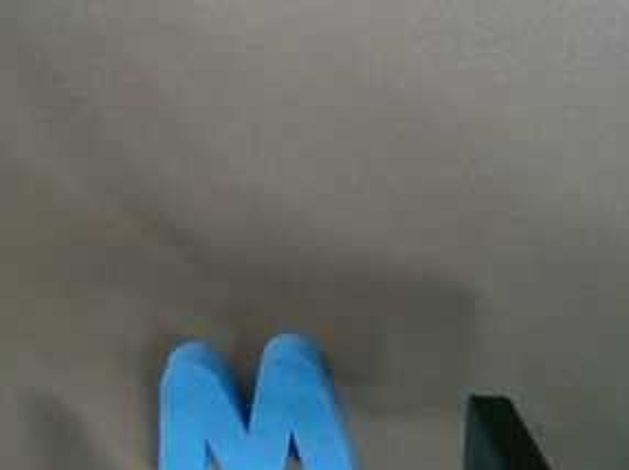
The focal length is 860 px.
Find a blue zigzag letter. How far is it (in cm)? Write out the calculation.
Position in the image: (207, 422)
Edge pixels: (161, 427), (336, 412)
Span in the image = sqrt((336 - 161)**2 + (427 - 412)**2) = 176 px
True span ~ 3.4 cm
Distance = focal length * true span / span in the image = 860 * 3.4 / 176 = 16.6 cm
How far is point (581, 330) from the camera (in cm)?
16.2
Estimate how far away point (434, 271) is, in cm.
16.2
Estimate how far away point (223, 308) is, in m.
0.166
